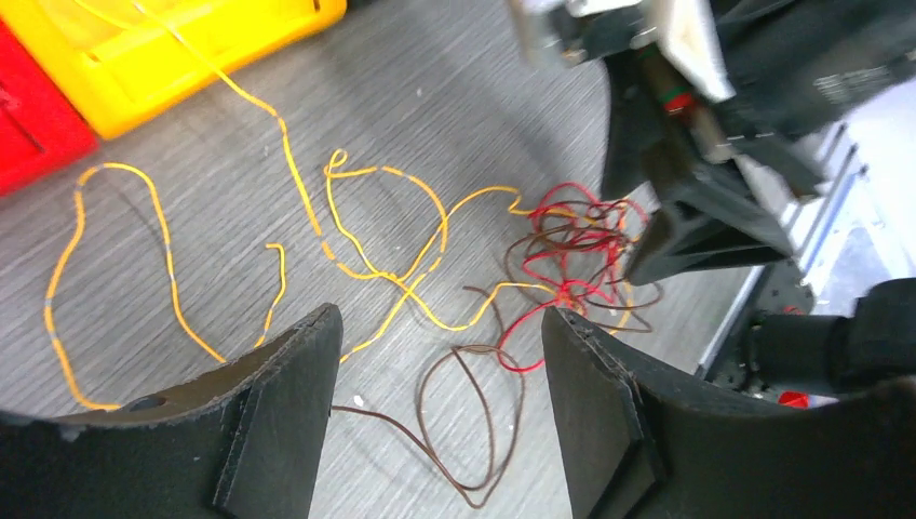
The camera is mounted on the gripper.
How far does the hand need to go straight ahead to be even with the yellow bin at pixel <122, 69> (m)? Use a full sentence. The forward offset of the yellow bin at pixel <122, 69> from the gripper's fingertips along the gripper's axis is 0.075 meters.
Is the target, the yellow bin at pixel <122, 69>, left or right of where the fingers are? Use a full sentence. With the gripper as reference, the yellow bin at pixel <122, 69> sits to the left.
